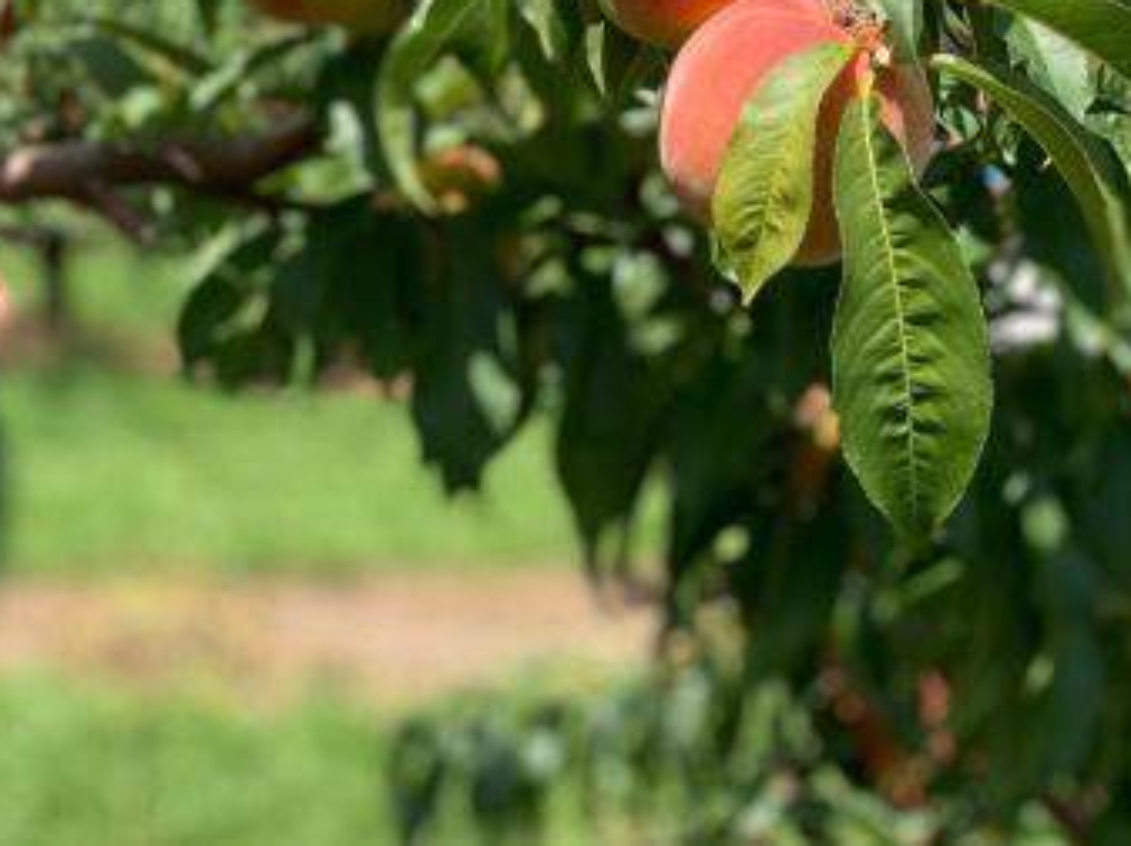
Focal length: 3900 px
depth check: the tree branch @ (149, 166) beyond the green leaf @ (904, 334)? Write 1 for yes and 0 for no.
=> 1
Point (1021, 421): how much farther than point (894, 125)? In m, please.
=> 0.622 m
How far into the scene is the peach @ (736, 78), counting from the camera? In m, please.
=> 0.995 m
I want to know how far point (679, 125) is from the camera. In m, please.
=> 1.012 m
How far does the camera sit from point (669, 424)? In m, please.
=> 1.554 m
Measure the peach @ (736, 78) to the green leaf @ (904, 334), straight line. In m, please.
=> 0.079 m
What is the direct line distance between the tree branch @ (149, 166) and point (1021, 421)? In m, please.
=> 0.401 m
